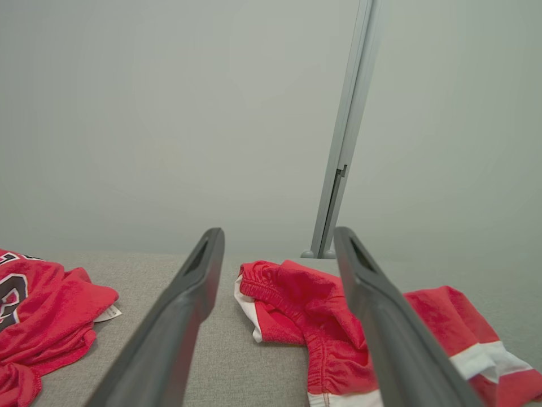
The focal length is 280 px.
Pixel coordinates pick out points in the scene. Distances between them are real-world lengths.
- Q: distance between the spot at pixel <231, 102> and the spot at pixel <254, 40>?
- 0.139 m.
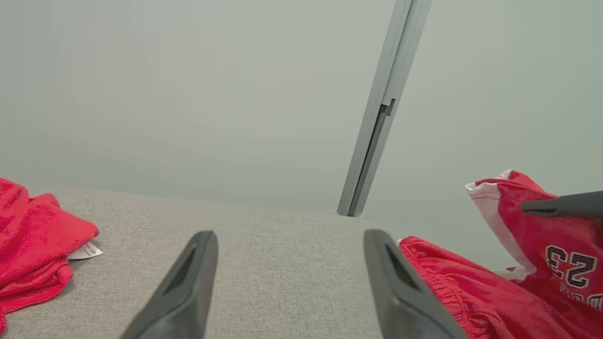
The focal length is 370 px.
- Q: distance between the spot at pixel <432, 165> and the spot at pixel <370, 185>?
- 0.141 m.
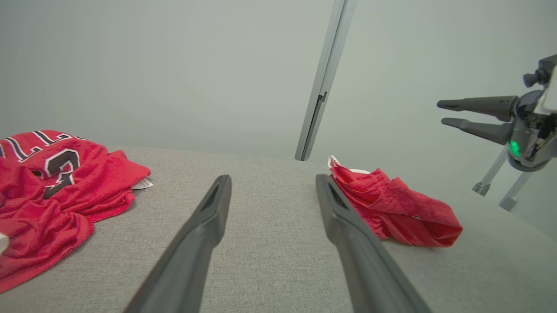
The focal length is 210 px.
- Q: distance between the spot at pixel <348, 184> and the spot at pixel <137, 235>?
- 0.266 m.
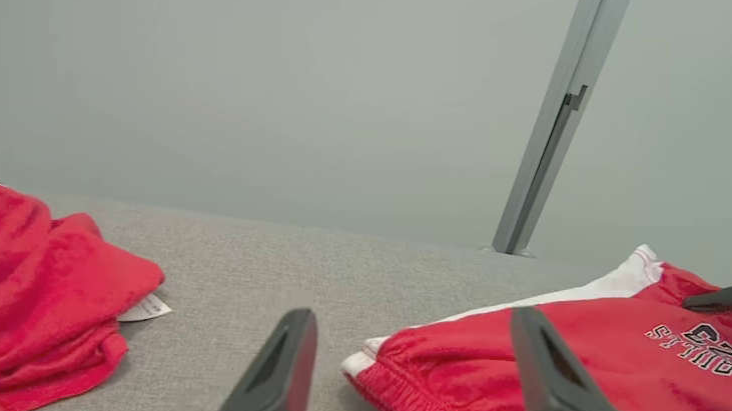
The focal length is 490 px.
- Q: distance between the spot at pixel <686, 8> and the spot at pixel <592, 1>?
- 0.135 m.
